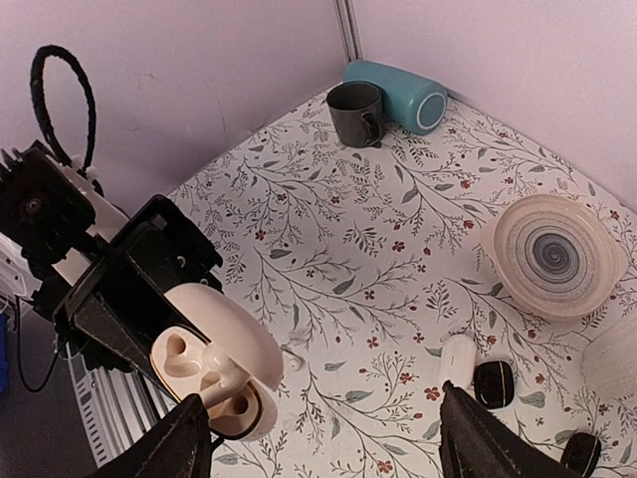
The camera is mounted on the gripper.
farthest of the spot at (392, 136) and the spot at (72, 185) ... The spot at (392, 136).
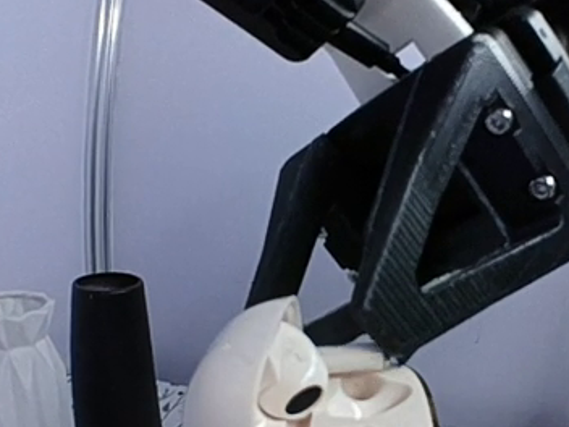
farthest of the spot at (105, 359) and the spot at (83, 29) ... The spot at (83, 29).
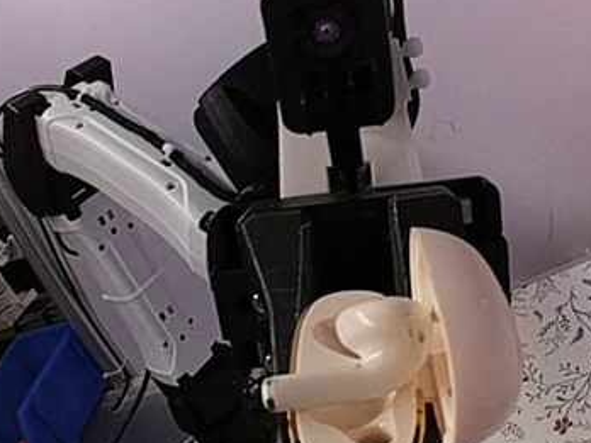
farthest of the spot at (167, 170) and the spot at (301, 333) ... The spot at (167, 170).
